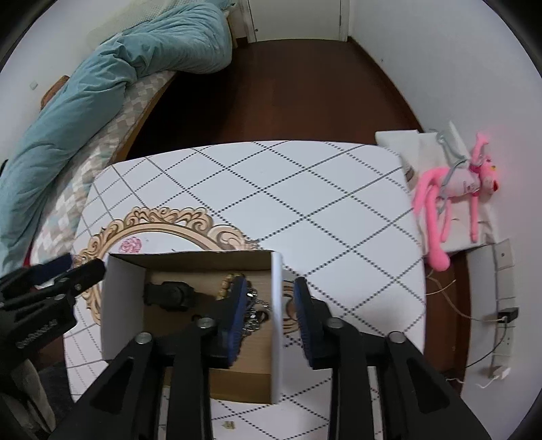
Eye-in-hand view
[request] From the camera's viewpoint, is pixel (278,365) closer in than pixel (350,68)?
[reply] Yes
[request] nearer the camera? pixel (360,186) or pixel (223,372)
[reply] The nearer one is pixel (223,372).
[request] Report the depth value at pixel (114,93). Use millimeters.
[reply] Somewhere near 336 mm.
[request] how far away is pixel (246,365) from the camera in this shot
Use millimeters.
[reply] Roughly 187 mm from the viewpoint.
[request] In three-dimensional space, how far apart are pixel (246,365) and pixel (350,68) (millimeters)?
[reply] The distance is about 1676 mm.
[request] What's the depth of pixel (347,287) in this frame (millimeters)?
[reply] The camera is 205 mm from pixel (347,287).
[request] Judging from the image, how far is pixel (347,287) from pixel (360,186) (millimeters)?
[reply] Around 127 mm.
